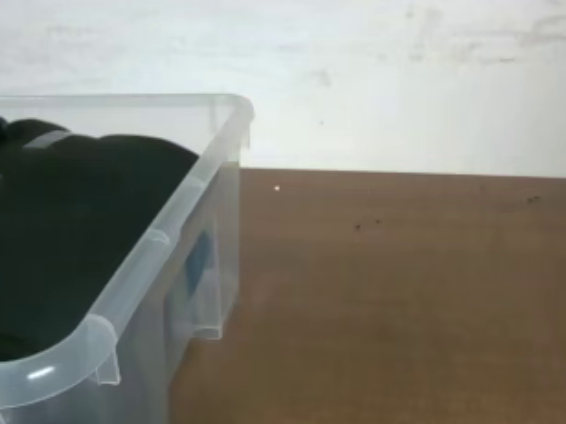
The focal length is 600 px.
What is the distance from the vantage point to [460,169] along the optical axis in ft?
1.977

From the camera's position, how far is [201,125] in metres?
0.401

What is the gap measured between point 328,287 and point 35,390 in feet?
0.946

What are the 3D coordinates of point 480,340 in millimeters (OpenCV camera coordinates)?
(127, 83, 380)

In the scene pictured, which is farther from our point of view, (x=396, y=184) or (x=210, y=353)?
(x=396, y=184)

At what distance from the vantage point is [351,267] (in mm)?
463

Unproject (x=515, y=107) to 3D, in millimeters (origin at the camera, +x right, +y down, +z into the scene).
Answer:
(217, -97, 565)

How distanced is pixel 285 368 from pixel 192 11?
0.371 m

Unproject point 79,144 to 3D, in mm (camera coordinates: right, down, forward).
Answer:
(-106, -35, 313)

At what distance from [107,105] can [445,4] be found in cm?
31.1

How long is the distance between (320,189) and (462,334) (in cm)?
24.2

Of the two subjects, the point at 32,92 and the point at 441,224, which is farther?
the point at 32,92

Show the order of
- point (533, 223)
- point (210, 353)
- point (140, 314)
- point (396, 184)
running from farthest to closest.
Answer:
point (396, 184)
point (533, 223)
point (210, 353)
point (140, 314)

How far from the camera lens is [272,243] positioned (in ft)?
1.642

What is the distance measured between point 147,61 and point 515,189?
38.4cm

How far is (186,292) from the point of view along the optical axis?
1.093 feet

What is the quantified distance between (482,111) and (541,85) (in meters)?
0.055

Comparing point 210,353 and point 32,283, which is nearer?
point 32,283

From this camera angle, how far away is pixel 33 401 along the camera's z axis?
17.4 cm

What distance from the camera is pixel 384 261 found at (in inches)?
18.49

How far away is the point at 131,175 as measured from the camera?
11.79 inches

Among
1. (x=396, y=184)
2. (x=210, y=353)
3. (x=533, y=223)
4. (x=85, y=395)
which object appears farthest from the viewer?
(x=396, y=184)

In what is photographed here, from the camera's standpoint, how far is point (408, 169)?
613mm
